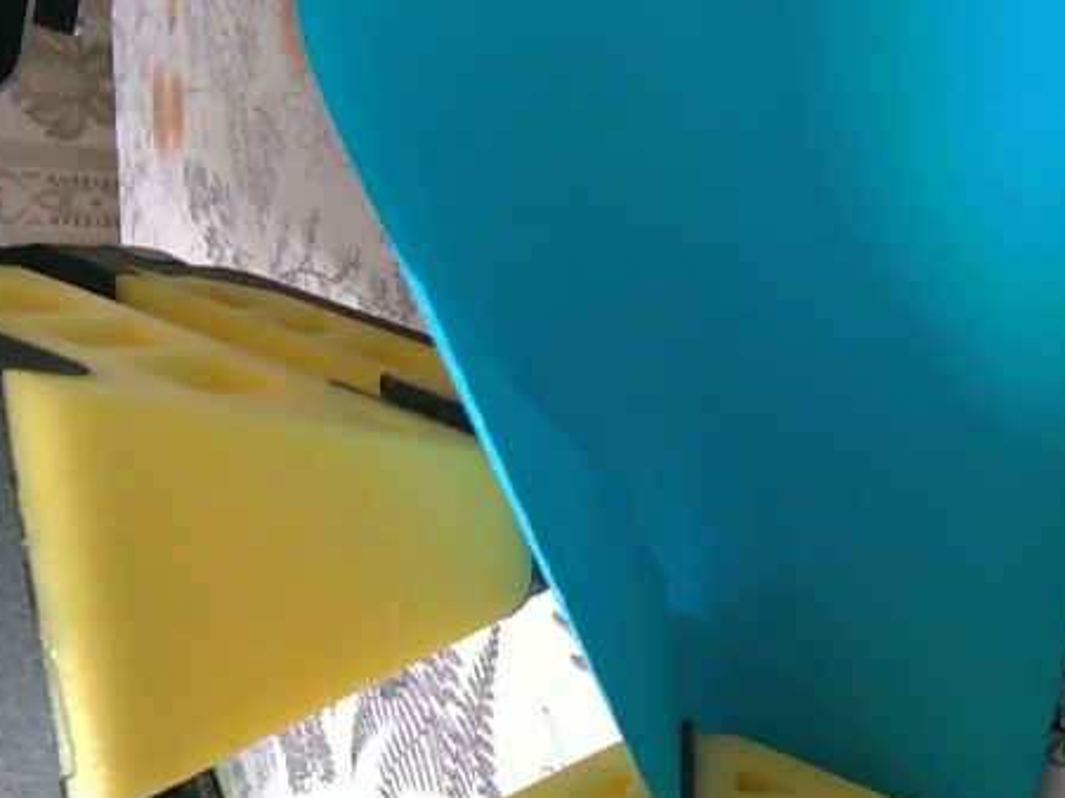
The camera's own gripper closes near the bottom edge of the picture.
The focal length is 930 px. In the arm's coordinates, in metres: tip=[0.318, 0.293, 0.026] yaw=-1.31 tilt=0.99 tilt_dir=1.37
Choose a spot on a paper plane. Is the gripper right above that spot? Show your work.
Paper plane: at (853, 341)
Going straight down, the gripper lands at: (783, 748)
Offset right in the picture ≈ 0.019 m
Offset up in the picture ≈ 0.045 m
Picture right, in the arm's axes = (cos(yaw), sin(yaw)) = (cos(-1.31), sin(-1.31)) = (0.258, -0.966)
Picture up, in the arm's axes = (-sin(yaw), cos(yaw)) = (0.966, 0.258)
Move = offset right · picture right + offset up · picture up = 0.019 · (0.258, -0.966) + 0.045 · (0.966, 0.258) = (0.048, -0.007) m
New position = tip + move = (0.318, 0.293) + (0.048, -0.007) = (0.366, 0.286) m
Distance to move = √(0.048² + (-0.007)²) = 0.049 m
Lined up (within 0.02 m)? 0.049 ≥ 0.02, so no
